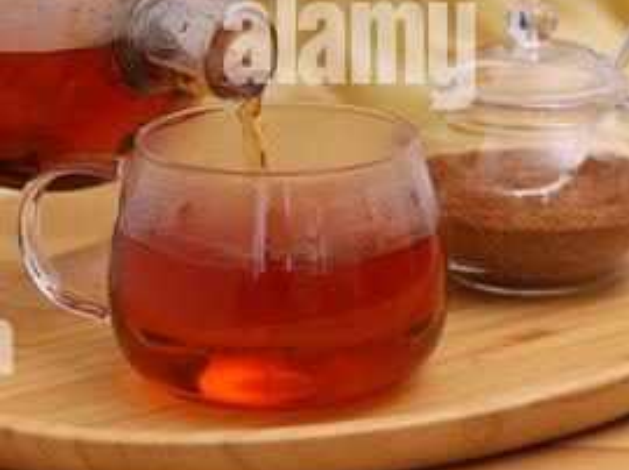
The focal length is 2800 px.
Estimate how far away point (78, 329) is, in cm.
87.6
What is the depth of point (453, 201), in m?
0.911
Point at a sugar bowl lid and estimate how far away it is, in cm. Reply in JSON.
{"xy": [543, 66], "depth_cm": 92.7}
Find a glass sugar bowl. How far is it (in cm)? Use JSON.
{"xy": [546, 166], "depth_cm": 91.2}
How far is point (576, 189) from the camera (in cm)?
91.1
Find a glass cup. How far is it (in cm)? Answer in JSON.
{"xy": [266, 257], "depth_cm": 79.1}
